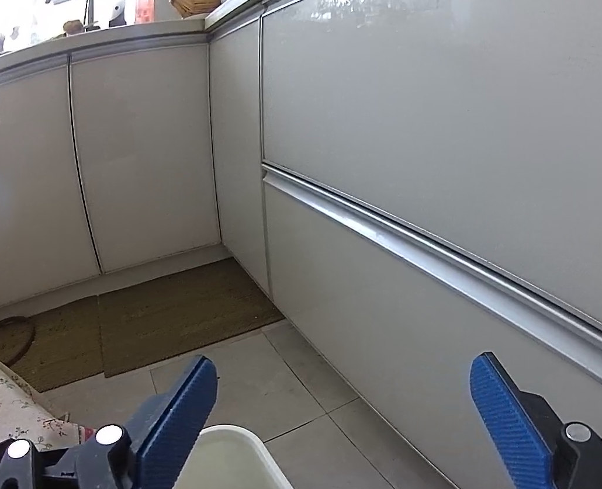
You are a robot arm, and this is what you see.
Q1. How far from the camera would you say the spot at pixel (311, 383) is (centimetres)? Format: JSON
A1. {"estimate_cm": 70.9}

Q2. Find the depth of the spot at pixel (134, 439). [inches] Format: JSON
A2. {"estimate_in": 2.7}

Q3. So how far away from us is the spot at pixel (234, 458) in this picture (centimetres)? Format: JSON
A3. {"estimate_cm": 32.3}

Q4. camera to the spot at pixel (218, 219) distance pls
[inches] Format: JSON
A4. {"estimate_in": 43.8}

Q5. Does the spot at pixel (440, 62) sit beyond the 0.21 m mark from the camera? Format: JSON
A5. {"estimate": true}

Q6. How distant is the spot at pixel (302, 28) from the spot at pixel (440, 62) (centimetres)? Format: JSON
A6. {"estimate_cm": 27.8}

